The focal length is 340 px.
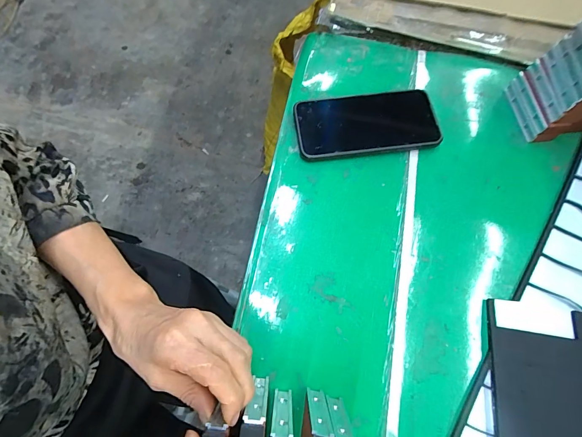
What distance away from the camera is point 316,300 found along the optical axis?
0.325m

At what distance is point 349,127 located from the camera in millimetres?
386

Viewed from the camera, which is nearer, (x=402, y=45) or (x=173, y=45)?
(x=402, y=45)

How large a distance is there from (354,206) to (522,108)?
0.248 metres

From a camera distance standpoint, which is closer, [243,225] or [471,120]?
[471,120]

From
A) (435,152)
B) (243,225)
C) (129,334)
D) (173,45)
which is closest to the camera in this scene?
(129,334)

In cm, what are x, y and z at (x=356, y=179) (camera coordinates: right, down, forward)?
(7.3, -4.4, 37.5)

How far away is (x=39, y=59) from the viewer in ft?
4.122

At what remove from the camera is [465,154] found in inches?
15.54

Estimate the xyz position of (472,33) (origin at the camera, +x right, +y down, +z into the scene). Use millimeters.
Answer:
(250, -256, 464)

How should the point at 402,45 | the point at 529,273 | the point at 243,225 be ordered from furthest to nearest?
1. the point at 243,225
2. the point at 402,45
3. the point at 529,273

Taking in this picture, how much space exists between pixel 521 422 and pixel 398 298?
143 mm

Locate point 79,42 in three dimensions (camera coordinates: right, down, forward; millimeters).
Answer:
(-818, -680, 1300)

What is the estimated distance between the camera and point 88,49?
50.30 inches

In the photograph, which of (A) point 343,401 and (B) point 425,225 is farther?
(B) point 425,225

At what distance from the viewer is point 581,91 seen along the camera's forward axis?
346 millimetres

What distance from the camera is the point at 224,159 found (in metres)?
1.167

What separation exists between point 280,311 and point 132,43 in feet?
4.553

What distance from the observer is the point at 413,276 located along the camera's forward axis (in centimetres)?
33.8

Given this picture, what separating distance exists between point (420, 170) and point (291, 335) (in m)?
0.230

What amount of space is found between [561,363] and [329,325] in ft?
0.689

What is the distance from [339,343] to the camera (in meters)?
0.312

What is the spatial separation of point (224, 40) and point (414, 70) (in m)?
1.144
